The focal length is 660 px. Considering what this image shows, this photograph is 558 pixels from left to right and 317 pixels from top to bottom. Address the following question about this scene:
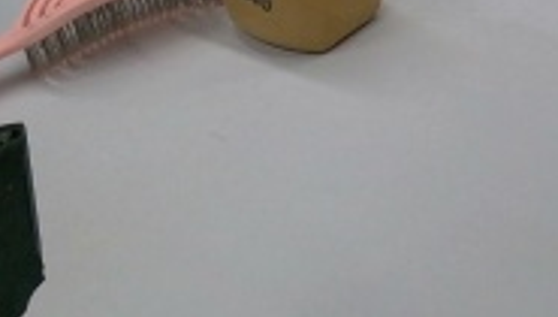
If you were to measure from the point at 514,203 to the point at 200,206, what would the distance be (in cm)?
11.4

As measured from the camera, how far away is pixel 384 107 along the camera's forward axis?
0.28 meters

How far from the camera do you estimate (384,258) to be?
0.22m

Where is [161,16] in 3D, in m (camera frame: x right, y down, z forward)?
(-0.069, -0.084, 0.385)

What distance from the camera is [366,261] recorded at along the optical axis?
0.22m

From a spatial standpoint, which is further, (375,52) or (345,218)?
(375,52)

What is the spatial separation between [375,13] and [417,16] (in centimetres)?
2.3

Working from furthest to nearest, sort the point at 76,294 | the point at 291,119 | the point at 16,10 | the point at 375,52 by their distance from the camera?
1. the point at 16,10
2. the point at 375,52
3. the point at 291,119
4. the point at 76,294

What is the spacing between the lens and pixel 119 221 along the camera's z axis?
25.5 cm

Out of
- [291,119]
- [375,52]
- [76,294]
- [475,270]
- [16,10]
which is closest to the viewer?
[475,270]

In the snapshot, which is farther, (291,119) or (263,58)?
(263,58)

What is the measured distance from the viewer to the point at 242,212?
24.5 cm

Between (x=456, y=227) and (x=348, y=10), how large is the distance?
0.14m

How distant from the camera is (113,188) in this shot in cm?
27.2

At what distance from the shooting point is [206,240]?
23.8 cm

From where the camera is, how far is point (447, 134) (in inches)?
10.10

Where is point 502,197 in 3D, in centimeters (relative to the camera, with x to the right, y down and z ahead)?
(7.7, 1.3, 22.6)

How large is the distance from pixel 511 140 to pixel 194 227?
0.12 m

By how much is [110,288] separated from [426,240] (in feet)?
0.35

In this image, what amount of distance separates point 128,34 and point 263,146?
5.91 inches

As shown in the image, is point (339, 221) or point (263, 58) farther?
point (263, 58)

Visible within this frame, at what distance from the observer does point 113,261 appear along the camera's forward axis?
23.9cm

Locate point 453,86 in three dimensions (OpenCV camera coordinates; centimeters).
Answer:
(7.6, -3.2, 28.0)
